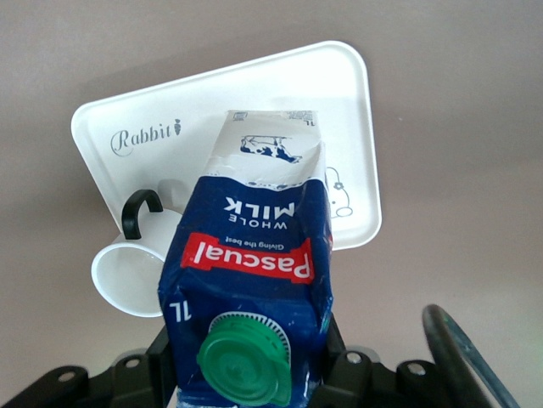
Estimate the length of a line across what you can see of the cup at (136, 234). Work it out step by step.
Real size ≈ 13.1 cm
Endpoints: (122, 310), (146, 189)
Size in the image = √((146 − 122)² + (310 − 189)²) = 123 px
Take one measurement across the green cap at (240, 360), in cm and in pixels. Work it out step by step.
Real size ≈ 3.2 cm
Endpoints: (197, 360), (288, 360)
Size in the image = 288 − 197 = 91 px
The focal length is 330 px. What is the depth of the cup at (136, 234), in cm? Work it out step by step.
Depth = focal length × real size ÷ size in the image = 330 × 13.1 ÷ 123 = 35.1 cm
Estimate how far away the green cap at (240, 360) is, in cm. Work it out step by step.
Depth = focal length × real size ÷ size in the image = 330 × 3.2 ÷ 91 = 11.6 cm
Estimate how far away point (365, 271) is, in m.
0.409
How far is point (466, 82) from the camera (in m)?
0.302
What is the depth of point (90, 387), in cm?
10.6
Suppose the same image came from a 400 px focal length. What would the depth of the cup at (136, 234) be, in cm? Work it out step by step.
Depth = focal length × real size ÷ size in the image = 400 × 13.1 ÷ 123 = 42.6 cm
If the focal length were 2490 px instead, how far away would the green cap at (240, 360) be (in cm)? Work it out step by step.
Depth = focal length × real size ÷ size in the image = 2490 × 3.2 ÷ 91 = 87.6 cm
